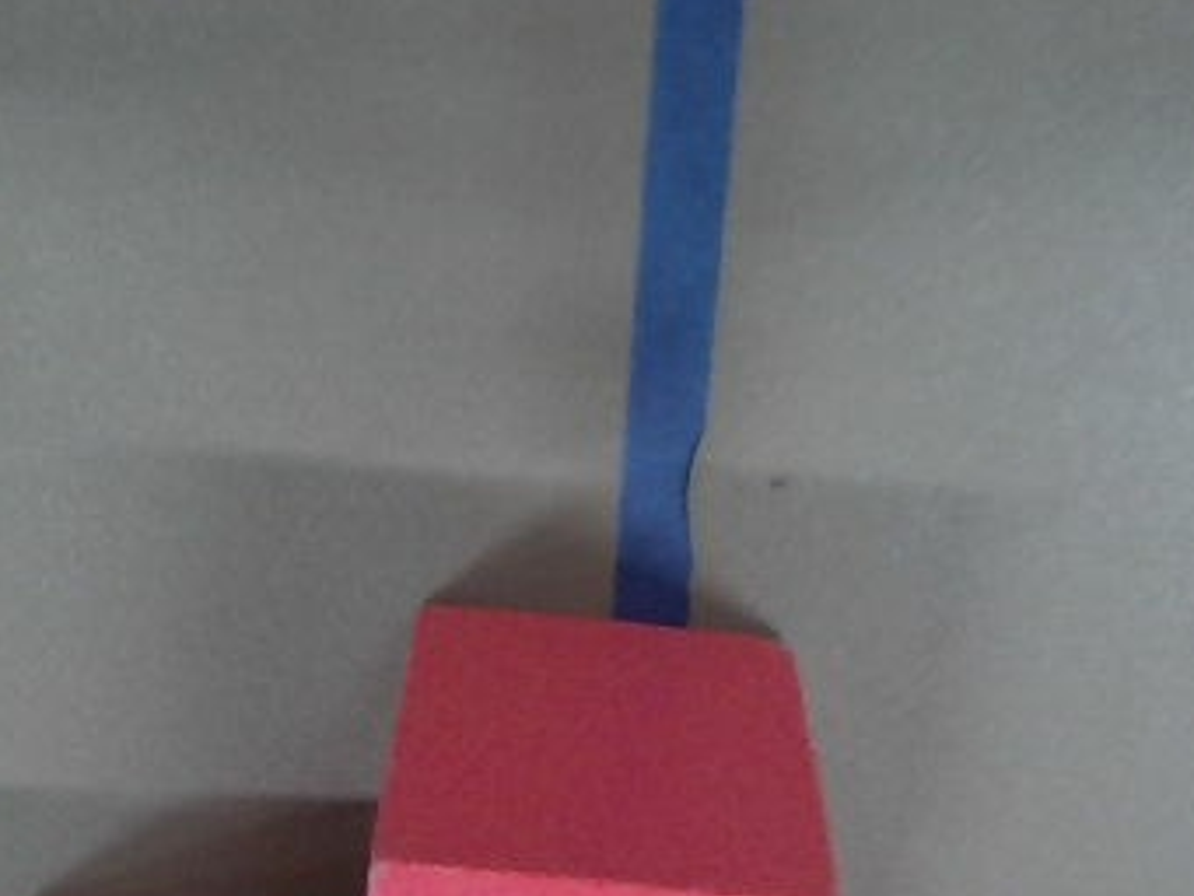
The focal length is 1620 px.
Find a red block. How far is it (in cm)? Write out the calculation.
Location: (600, 855)
Edges: (379, 826), (824, 826)
Apparent span = 824 - 379 = 445 px
Physical span: about 4.5 cm
Distance from the camera = focal length * physical span / apparent span = 1620 * 4.5 / 445 = 16.4 cm
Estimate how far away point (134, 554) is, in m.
0.215
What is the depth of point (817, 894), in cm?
15.6
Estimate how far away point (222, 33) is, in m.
0.193
